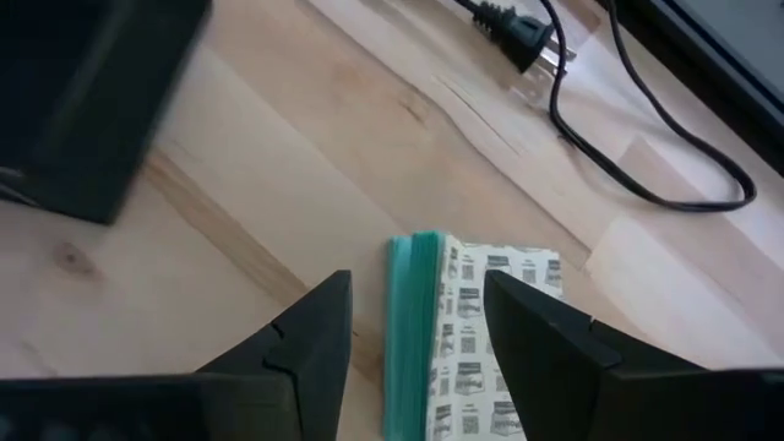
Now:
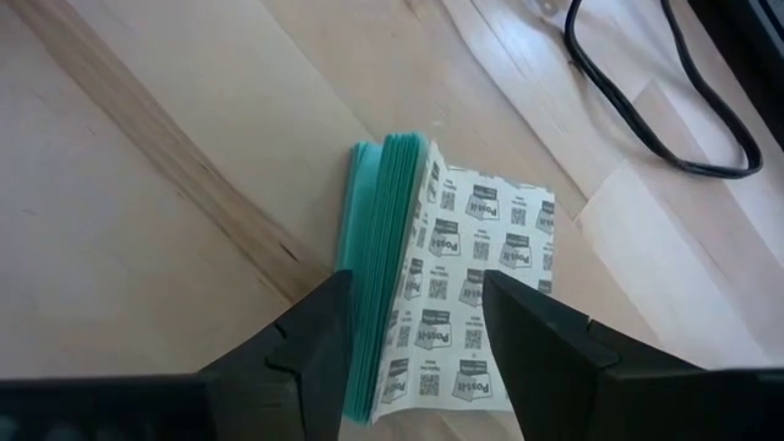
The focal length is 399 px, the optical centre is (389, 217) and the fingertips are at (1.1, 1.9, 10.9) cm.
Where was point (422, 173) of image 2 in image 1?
[441, 261]
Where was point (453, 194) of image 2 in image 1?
[471, 266]
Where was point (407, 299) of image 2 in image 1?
[443, 357]
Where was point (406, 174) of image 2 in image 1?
[430, 263]
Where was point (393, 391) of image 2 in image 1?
[441, 431]
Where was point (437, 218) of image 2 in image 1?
[461, 288]
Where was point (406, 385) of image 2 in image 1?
[451, 426]
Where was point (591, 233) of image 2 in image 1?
[598, 278]
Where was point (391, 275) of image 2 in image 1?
[427, 341]
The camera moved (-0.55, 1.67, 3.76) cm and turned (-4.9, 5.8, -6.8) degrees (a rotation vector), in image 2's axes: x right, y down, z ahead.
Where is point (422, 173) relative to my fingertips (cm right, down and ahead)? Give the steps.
Match in image 1: (441, 261)
Lens distortion: small
With the camera's turn undone = (441, 261) rotated by (4.9, -5.8, 6.8) degrees = (397, 230)
Shift in y = 230 - 173 = 57 px
Pixels from centre = 230 - 217 = 13 px
Depth = (focal length * move down - pixels from centre * move ahead) / shift = (399 * 1.67 - 13 * 3.76) / 57 = (666.33 - 48.88) / 57 = 617.45 / 57 = 10.8 cm
Right of the camera = (x - centre x) * depth / focal length = (422 - 389) * 10.8 / 399 = 0.9 cm
Down from the camera = (y - centre y) * depth / focal length = (173 - 217) * 10.8 / 399 = -1.2 cm
Offset = (right, down, depth) - fingertips = (0.9, -1.2, 10.8) - (1.1, 1.9, 10.9) = (-0.2, -3.1, -0.1) cm
Between the fingers? no
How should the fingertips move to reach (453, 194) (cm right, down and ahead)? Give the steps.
Match in image 1: (471, 266)
Lens distortion: small
With the camera's turn undone = (471, 266) rotated by (4.9, -5.8, 6.8) degrees = (425, 238)
Shift in y = 238 - 194 = 44 px
Pixels from centre = 238 - 217 = 21 px
Depth = (focal length * move down - pixels from centre * move ahead) / shift = (399 * 1.67 - 21 * 3.76) / 44 = (666.33 - 78.96) / 44 = 587.37 / 44 = 13.3 cm
Right of the camera = (x - centre x) * depth / focal length = (453 - 389) * 13.3 / 399 = 2.1 cm
Down from the camera = (y - centre y) * depth / focal length = (194 - 217) * 13.3 / 399 = -0.8 cm
Offset = (right, down, depth) - fingertips = (2.1, -0.8, 13.3) - (1.1, 1.9, 10.9) = (1.0, -2.7, 2.4) cm
Between the fingers? no
